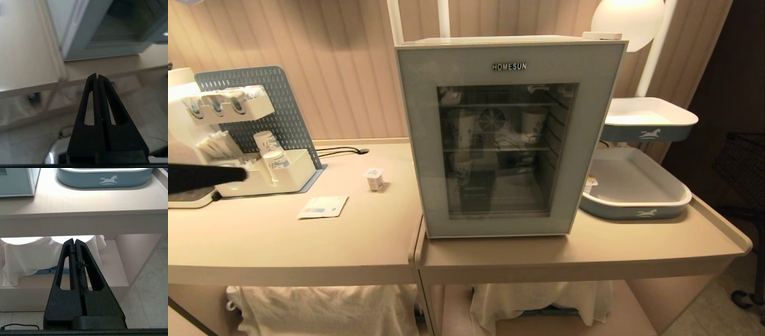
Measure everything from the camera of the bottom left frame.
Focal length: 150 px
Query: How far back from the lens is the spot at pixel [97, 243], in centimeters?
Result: I'd estimate 79.7 centimeters.
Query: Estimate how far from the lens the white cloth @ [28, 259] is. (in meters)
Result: The camera is 0.734 meters from the white cloth @ [28, 259].
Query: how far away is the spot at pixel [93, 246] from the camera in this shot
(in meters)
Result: About 0.748 meters.
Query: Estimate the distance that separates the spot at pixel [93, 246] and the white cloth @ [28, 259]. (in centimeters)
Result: approx 33.0 centimeters
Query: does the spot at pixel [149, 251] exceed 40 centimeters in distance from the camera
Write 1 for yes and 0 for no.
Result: 1
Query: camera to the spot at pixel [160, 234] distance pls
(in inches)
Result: It's roughly 22.9 inches from the lens.
